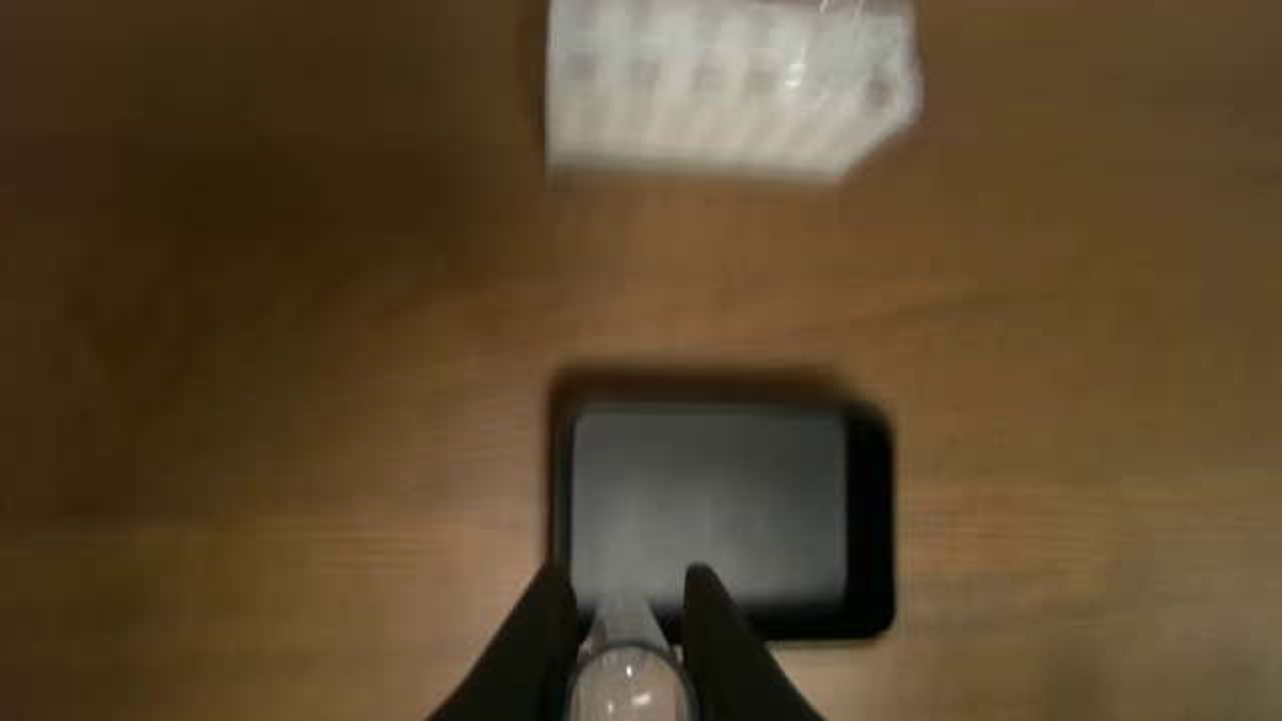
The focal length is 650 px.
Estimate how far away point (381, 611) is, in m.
0.353
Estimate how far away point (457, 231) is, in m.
0.376
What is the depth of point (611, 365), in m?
0.380
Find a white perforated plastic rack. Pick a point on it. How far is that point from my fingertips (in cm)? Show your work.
Where the fingertips would meet: at (629, 601), depth ≈ 9.7 cm
White perforated plastic rack: at (724, 87), depth ≈ 31.2 cm
Ahead = object depth - fingertip depth = 31.2 - 9.7 = 21.5 cm
Right of the fingertips ≈ 4.6 cm
Down from the fingertips ≈ -16.9 cm
Distance = sqrt(ahead^2 + right^2 + down^2) = sqrt(21.5^2 + 4.6^2 + (-16.9)^2) = 27.7 cm
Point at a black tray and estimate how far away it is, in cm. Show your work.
Location: (728, 479)
Edge pixels: (553, 514), (891, 509)
Size in pixels = sqrt((891 - 553)^2 + (514 - 509)^2) = 338 px
Physical size ≈ 19.1 cm
Distance = focal length * physical size / size in pixels = 650 * 19.1 / 338 = 36.7 cm
